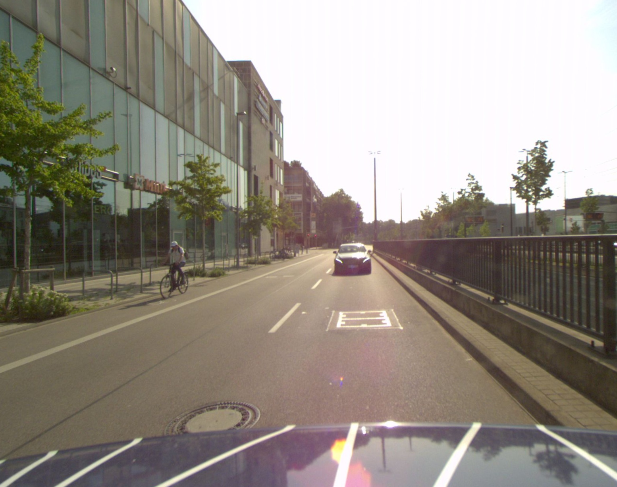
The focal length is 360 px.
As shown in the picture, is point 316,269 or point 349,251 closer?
point 349,251

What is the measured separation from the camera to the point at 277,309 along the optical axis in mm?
9349

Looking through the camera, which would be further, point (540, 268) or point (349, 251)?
point (349, 251)

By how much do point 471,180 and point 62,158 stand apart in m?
25.5

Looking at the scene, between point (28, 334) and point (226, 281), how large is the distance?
9654mm

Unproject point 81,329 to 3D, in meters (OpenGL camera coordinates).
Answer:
(-4.78, -1.85, -8.51)

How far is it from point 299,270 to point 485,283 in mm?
16348

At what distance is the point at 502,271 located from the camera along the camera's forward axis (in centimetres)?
479

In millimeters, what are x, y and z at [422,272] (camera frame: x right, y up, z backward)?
(3867, -989, -11668)

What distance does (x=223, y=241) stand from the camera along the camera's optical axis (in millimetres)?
31761

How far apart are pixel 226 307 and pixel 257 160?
109 ft

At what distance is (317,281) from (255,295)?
12.7 feet

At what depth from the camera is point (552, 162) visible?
1670 cm

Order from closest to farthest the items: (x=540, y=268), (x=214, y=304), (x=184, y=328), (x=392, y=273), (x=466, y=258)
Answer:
1. (x=540, y=268)
2. (x=466, y=258)
3. (x=184, y=328)
4. (x=214, y=304)
5. (x=392, y=273)

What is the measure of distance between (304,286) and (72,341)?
791 cm

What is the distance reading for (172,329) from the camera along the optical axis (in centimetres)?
792

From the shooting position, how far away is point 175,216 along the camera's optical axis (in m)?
23.9

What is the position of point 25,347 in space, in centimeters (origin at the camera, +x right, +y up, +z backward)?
(-493, -185, -717)

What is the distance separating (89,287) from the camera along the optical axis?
15.2 metres

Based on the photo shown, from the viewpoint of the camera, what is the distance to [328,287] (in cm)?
1341

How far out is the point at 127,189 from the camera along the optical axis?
19.4 metres

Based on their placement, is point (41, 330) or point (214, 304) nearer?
point (41, 330)

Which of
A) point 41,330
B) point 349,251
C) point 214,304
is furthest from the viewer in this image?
point 349,251
